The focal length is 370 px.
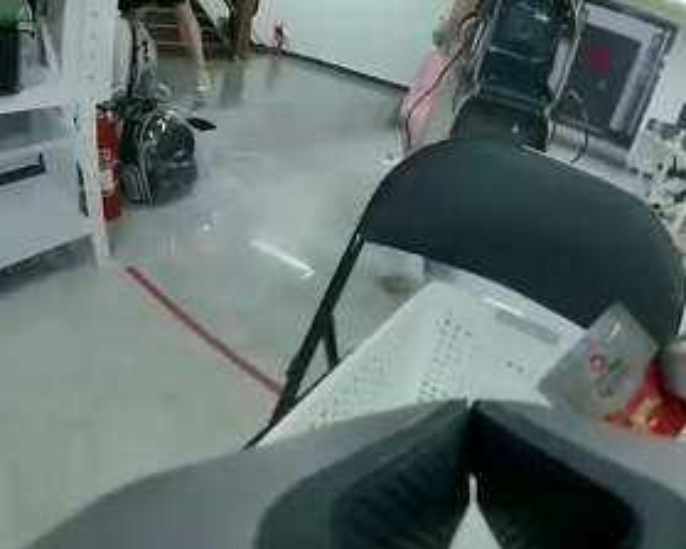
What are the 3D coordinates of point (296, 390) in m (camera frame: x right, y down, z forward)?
(-0.070, 0.165, 0.552)

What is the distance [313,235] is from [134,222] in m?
0.753

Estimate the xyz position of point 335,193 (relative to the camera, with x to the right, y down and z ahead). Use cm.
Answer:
(-5.0, -43.9, 204.1)

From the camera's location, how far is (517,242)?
16.66 inches

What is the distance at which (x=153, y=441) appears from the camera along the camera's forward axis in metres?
0.878

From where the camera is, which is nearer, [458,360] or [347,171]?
[458,360]

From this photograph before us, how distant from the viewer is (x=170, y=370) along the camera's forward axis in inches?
41.17

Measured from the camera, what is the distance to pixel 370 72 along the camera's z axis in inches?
166.33

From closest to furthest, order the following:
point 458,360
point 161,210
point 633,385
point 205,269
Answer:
point 633,385, point 458,360, point 205,269, point 161,210

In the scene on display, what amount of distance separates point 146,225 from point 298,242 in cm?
63.4

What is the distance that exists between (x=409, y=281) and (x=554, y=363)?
121.7 cm

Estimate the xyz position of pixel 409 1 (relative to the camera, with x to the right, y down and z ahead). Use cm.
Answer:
(58.2, -313.0, 356.3)

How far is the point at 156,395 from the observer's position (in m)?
0.977

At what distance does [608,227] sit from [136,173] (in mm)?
1723

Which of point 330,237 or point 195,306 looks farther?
point 330,237

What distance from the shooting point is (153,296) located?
124.9 centimetres

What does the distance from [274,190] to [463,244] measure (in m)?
1.629

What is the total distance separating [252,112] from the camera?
9.818 feet

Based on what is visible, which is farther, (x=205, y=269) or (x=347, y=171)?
(x=347, y=171)

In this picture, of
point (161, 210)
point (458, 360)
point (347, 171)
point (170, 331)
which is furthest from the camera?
point (347, 171)

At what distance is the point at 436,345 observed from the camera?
1.539 feet

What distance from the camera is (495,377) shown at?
43.5 cm

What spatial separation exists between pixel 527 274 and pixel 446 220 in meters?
0.126
